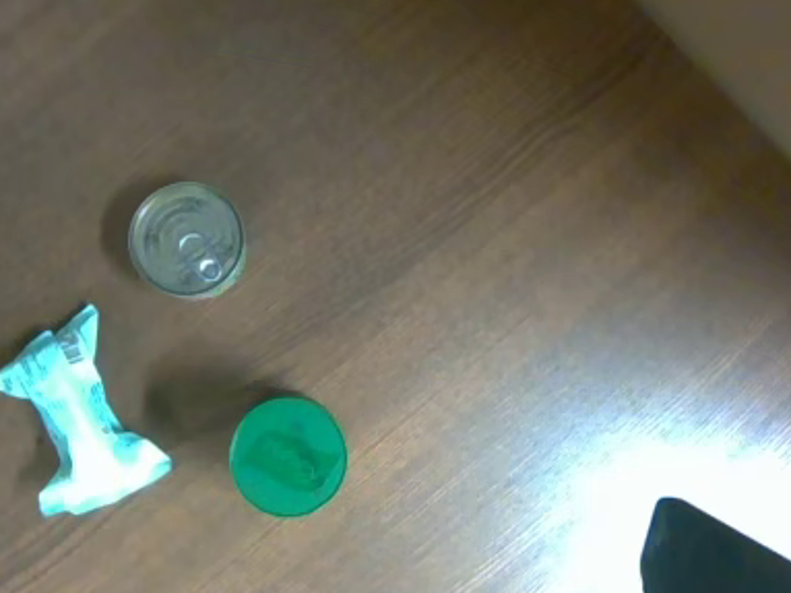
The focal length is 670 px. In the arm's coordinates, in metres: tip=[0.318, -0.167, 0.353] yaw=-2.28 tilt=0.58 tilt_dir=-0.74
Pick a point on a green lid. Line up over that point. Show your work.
Green lid: pixel (286, 451)
Spot straight below the gripper: (299, 428)
Gap right in the picture ≈ -0.008 m
Gap up in the picture ≈ -0.012 m
Picture right, in the arm's axes = (cos(yaw), sin(yaw)) = (cos(-2.28), sin(-2.28)) = (-0.651, -0.759)
Picture up, in the arm's axes = (-sin(yaw), cos(yaw)) = (0.759, -0.651)
Move = gap right · picture right + gap up · picture up = -0.008 · (-0.651, -0.759) + (-0.012) · (0.759, -0.651) = (-0.004, 0.014) m
New position = tip + move = (0.318, -0.167) + (-0.004, 0.014) = (0.314, -0.153) m
Distance to move = √((-0.004)² + 0.014²) = 0.015 m
Lined up before moving (within 0.02 m)? 0.015 < 0.02, so yes
